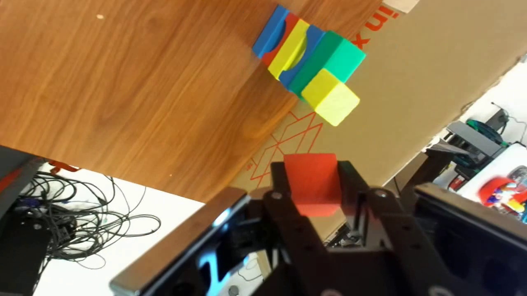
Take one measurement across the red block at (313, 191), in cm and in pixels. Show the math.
Actual size ≈ 3.5 cm
Edges: (309, 153), (317, 216)
Size in pixels = √((317 - 309)² + (216 - 153)²) = 64 px
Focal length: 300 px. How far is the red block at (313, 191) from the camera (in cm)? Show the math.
Depth = focal length · actual size / size in pixels = 300 · 3.5 / 64 = 16.4 cm
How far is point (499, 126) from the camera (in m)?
2.138
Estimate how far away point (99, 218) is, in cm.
140.4
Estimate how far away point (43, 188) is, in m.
1.220
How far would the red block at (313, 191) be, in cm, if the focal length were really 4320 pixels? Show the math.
Depth = focal length · actual size / size in pixels = 4320 · 3.5 / 64 = 236.2 cm
